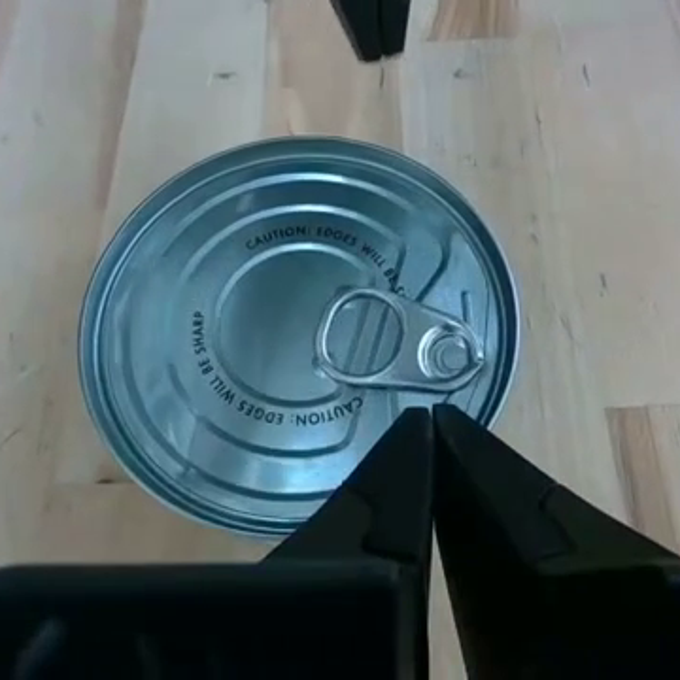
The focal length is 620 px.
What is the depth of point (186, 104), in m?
0.189
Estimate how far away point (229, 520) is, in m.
0.113
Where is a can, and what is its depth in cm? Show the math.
Pixel: (301, 310)
Opposite edges: (99, 426), (481, 219)
Size in pixels = √((481 - 99)² + (426 - 219)²) = 434 px
Physical size ≈ 8.5 cm
Distance from the camera = focal length · physical size / size in pixels = 620 · 8.5 / 434 = 12.1 cm
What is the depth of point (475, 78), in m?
0.190
